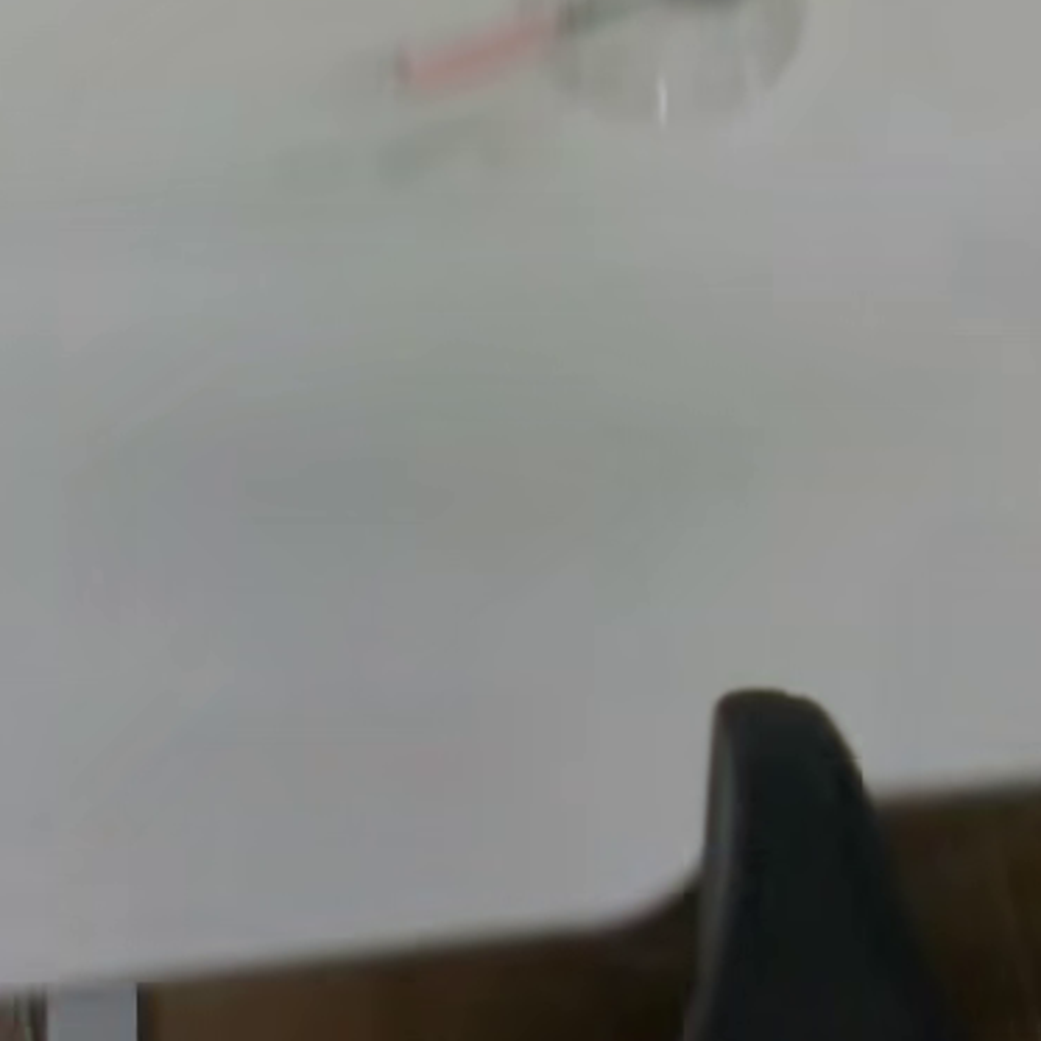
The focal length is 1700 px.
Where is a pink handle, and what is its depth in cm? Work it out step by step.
Position in the image: (467, 60)
Opposite edges: (399, 79), (557, 33)
Span in the image = √((557 − 399)² + (79 − 33)²) = 165 px
Physical span ≈ 5.4 cm
Distance = focal length × physical span / span in the image = 1700 × 5.4 / 165 = 55.6 cm
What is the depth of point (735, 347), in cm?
51.1
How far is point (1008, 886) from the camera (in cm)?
123.9
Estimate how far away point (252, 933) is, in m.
0.45
